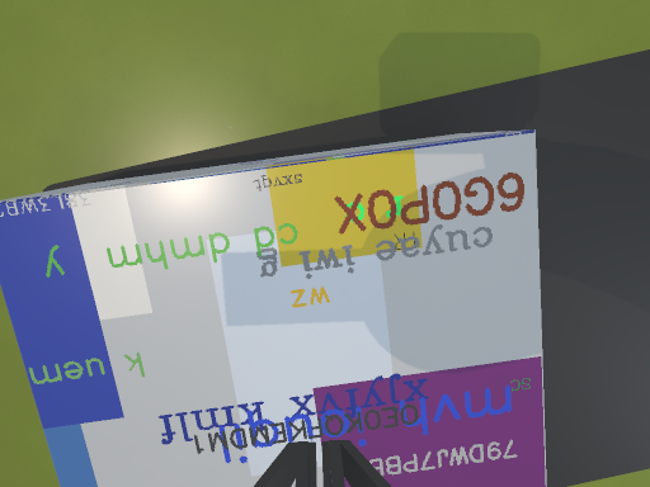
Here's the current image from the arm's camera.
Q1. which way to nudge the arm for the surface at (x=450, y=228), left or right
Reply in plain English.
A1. With respect to the fingers, the surface at (x=450, y=228) is located on the right.

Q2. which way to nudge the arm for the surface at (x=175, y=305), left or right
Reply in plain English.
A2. With respect to the fingers, the surface at (x=175, y=305) is located on the left.

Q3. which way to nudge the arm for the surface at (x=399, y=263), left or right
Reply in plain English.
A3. With respect to the fingers, the surface at (x=399, y=263) is located on the right.

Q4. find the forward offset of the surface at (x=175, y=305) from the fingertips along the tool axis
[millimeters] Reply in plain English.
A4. Only counting the approach direction, the surface at (x=175, y=305) is forward of the fingertip plane by 65 millimeters.

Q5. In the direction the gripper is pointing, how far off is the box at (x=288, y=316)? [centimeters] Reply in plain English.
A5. Projected onto the approach axis, the distance from the fingertips to the box at (x=288, y=316) comes to 6.6 centimeters.

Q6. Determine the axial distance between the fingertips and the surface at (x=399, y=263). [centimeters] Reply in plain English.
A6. Along where the gripper points, the separation between its tips and the surface at (x=399, y=263) is 6.6 centimeters.

